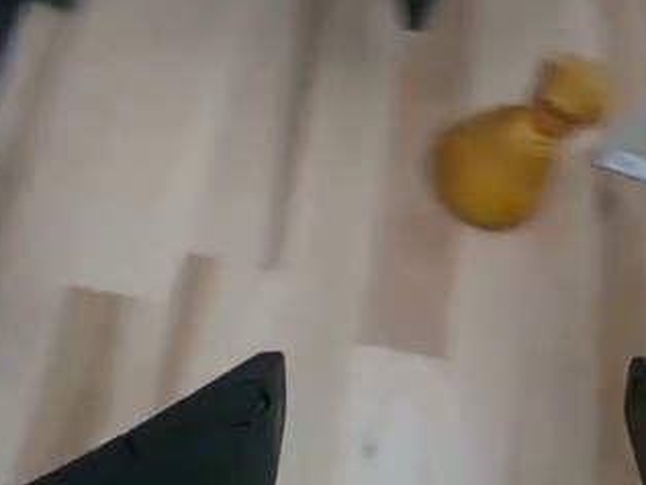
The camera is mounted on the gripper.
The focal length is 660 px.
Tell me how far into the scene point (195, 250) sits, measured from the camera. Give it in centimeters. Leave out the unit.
31.4

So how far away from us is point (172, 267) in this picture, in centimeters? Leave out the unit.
30.9

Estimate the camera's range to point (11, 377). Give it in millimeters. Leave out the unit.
277

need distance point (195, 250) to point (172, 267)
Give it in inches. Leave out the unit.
0.5

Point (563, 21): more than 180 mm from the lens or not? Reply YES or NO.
YES.

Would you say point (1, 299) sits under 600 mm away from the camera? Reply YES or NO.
YES.

